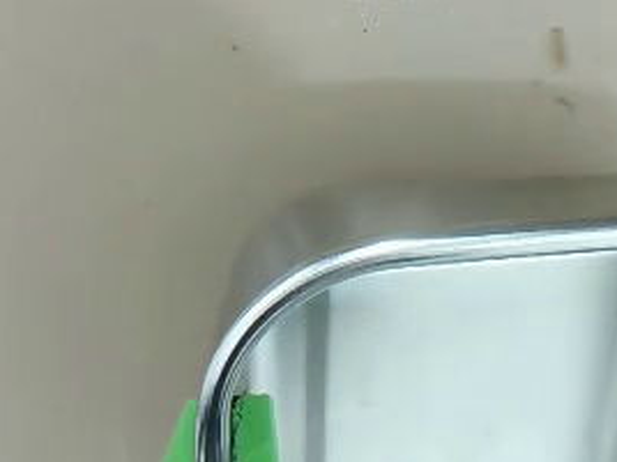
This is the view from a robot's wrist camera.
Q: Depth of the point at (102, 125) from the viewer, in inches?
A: Around 6.9 in.
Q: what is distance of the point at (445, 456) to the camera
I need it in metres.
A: Approximately 0.209 m.
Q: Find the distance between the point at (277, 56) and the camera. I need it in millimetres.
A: Somewhere near 174 mm.
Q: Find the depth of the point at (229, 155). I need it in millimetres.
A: Somewhere near 181 mm.
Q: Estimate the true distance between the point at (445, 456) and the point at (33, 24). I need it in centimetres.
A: I get 14.5 cm.
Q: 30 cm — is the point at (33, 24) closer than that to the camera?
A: Yep.
